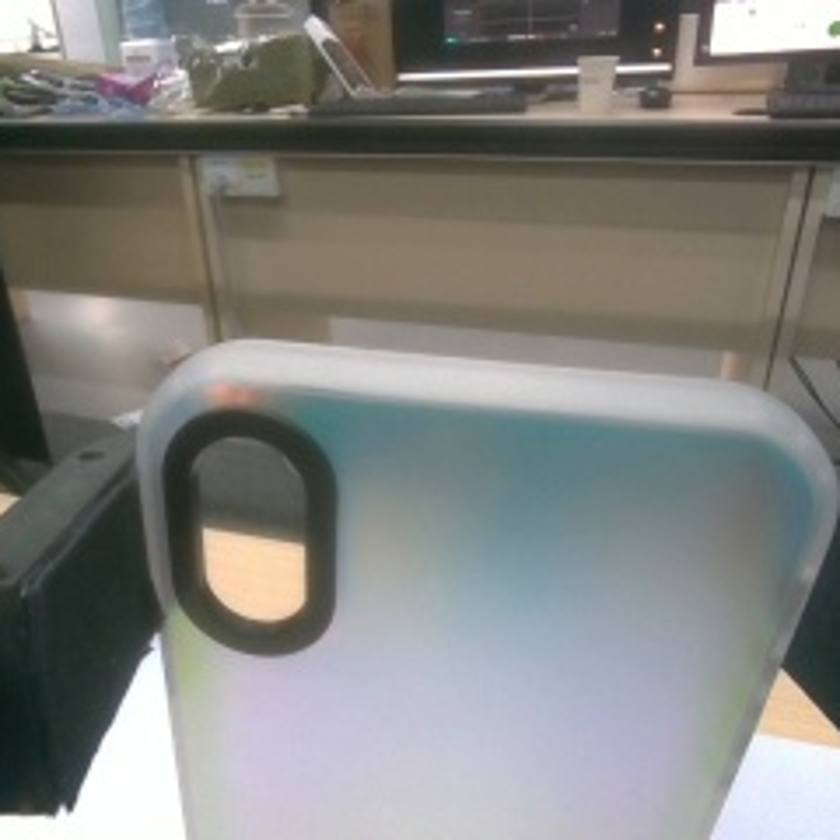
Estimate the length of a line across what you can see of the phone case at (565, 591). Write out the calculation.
True size ≈ 6.9 cm
Opposite edges: (159, 591), (806, 591)
Size in pixels = 806 − 159 = 647 px
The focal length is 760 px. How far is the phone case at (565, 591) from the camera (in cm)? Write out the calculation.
Depth = focal length × true size ÷ size in pixels = 760 × 6.9 ÷ 647 = 8.1 cm
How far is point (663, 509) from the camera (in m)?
0.075
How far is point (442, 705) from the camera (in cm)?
8.9
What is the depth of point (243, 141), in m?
1.158
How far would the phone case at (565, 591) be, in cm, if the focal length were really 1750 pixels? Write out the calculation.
Depth = focal length × true size ÷ size in pixels = 1750 × 6.9 ÷ 647 = 18.7 cm
